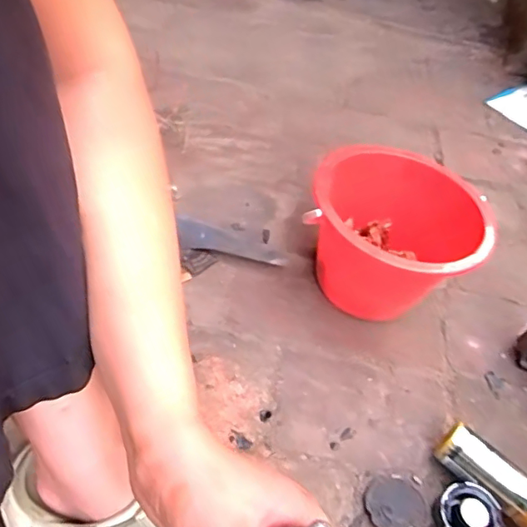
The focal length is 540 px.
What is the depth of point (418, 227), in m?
0.527
